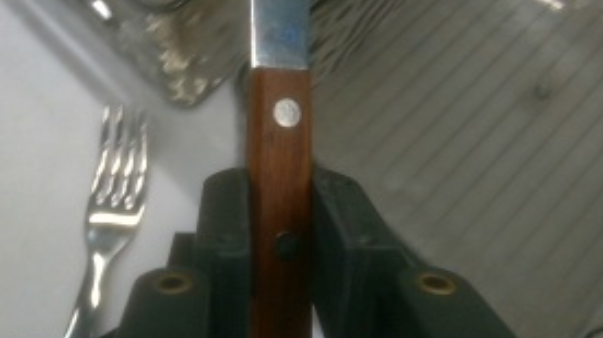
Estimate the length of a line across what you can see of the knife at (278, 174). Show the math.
Actual size ≈ 1.1 cm
Opposite edges: (250, 174), (311, 174)
Apparent size = 311 - 250 = 61 px
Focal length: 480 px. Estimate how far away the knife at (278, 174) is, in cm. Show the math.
Depth = focal length * actual size / apparent size = 480 * 1.1 / 61 = 8.7 cm
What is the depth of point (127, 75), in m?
0.226
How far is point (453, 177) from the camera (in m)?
0.208
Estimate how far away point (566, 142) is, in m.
0.212
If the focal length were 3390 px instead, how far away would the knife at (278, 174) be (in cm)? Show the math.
Depth = focal length * actual size / apparent size = 3390 * 1.1 / 61 = 61.1 cm
